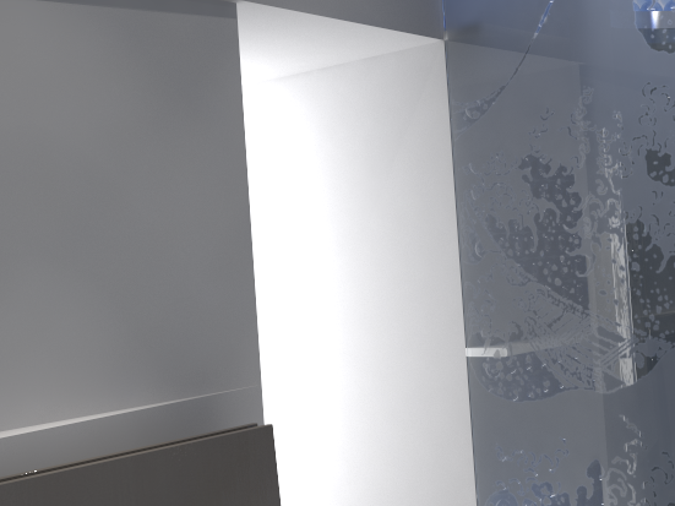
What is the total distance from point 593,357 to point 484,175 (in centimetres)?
73

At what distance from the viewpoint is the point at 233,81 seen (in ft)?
10.3

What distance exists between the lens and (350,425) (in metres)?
4.25

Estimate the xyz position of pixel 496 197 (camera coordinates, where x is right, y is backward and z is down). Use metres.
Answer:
(0.55, -3.69, -0.19)

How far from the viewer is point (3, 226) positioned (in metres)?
2.62

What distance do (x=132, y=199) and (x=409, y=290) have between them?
4.64 ft

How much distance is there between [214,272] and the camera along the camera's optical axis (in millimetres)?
3053

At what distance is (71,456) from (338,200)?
187 centimetres

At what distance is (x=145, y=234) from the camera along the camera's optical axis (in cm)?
290

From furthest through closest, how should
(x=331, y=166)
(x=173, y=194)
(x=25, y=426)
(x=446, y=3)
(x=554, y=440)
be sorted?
1. (x=331, y=166)
2. (x=446, y=3)
3. (x=554, y=440)
4. (x=173, y=194)
5. (x=25, y=426)

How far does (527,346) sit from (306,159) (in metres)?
1.26

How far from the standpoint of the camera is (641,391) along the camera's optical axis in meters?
3.33

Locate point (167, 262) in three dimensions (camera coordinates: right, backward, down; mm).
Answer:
(-448, -2941, 25)

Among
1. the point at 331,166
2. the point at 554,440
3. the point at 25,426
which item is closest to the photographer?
the point at 25,426

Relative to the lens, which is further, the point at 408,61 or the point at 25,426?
the point at 408,61

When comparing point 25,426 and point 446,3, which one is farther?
point 446,3

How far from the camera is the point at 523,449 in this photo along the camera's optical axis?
3.65 m

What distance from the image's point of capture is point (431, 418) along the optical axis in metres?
3.96

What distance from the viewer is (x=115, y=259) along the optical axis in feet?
9.28

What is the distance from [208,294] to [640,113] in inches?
56.0

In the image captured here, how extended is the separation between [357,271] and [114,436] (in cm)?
164

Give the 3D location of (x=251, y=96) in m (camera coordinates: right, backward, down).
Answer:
(-0.35, -4.57, -0.65)

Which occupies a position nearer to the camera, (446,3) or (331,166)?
(446,3)
